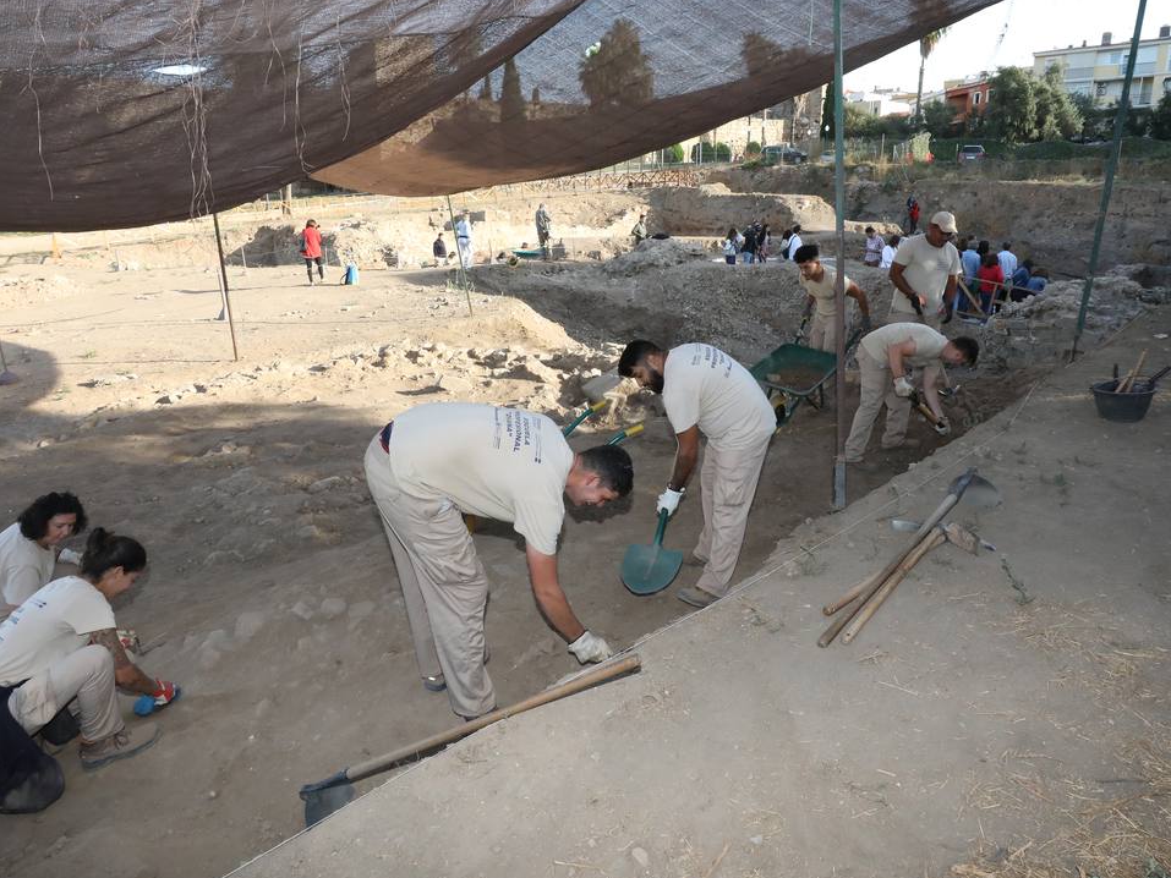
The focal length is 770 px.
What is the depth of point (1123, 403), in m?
4.574
